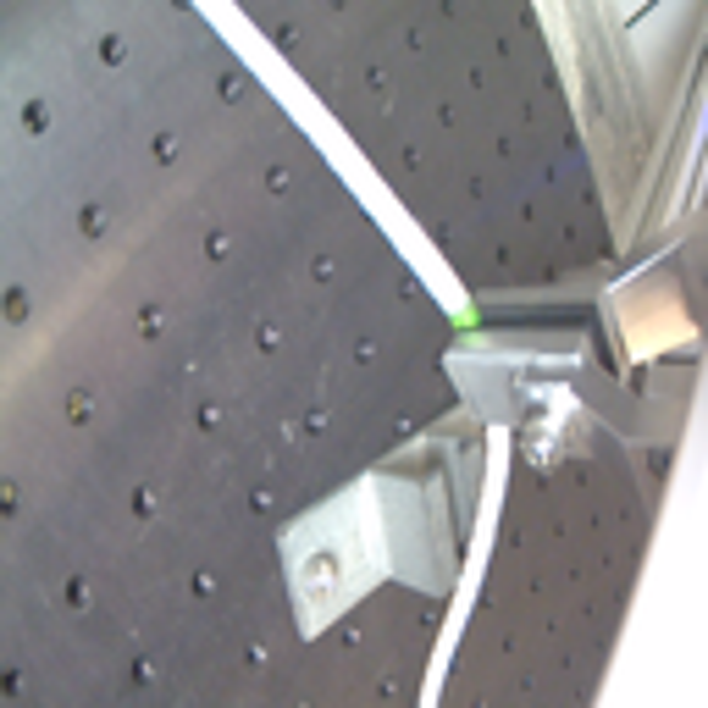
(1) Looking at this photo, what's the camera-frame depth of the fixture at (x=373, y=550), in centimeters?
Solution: 17.5 centimeters
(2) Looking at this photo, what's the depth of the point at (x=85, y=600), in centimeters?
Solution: 12.7 centimeters
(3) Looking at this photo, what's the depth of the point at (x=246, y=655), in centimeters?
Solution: 15.3 centimeters
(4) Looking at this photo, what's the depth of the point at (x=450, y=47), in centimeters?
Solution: 20.4 centimeters
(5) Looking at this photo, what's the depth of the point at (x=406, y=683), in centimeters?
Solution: 18.8 centimeters
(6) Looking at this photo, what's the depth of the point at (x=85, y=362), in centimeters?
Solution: 12.7 centimeters
